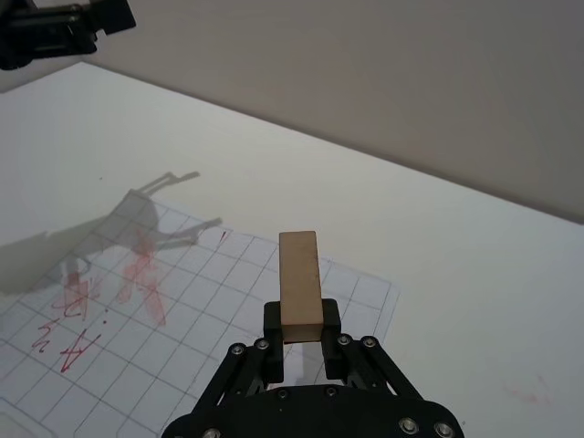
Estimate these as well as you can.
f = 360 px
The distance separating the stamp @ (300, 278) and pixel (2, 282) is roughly 280 millimetres.
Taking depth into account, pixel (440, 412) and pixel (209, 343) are 187 millimetres apart.
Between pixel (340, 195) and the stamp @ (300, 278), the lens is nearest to the stamp @ (300, 278).
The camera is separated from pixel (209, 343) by 253 millimetres.
